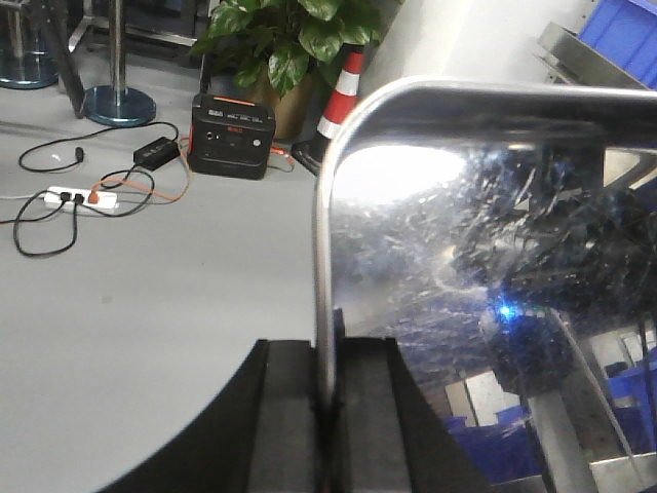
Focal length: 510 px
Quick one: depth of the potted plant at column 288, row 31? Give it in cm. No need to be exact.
187 cm
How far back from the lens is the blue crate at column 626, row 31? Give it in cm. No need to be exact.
118 cm
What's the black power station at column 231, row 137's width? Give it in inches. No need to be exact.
11 in
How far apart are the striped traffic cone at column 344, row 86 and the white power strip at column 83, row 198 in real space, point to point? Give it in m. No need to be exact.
1.02 m
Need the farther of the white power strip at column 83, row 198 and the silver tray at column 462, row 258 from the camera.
The white power strip
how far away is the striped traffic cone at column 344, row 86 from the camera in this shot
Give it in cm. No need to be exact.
196 cm
